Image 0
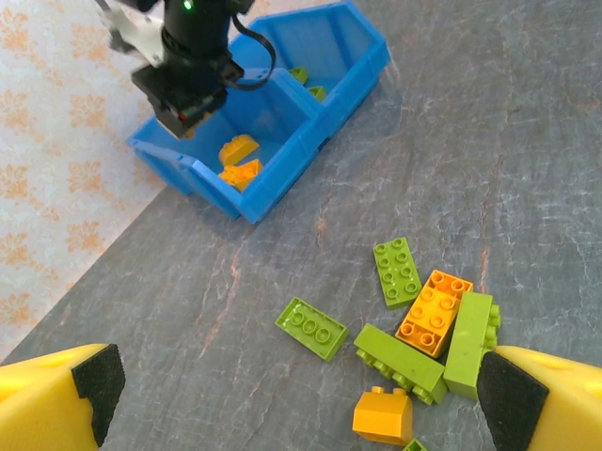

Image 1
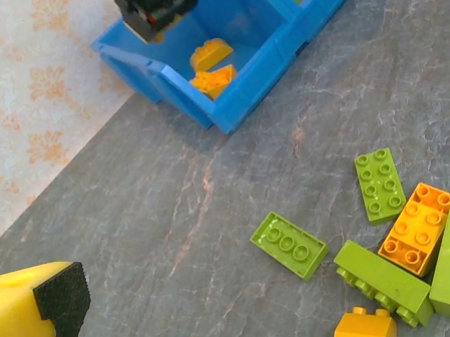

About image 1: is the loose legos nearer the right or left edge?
right
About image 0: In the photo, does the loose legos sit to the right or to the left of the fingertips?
right
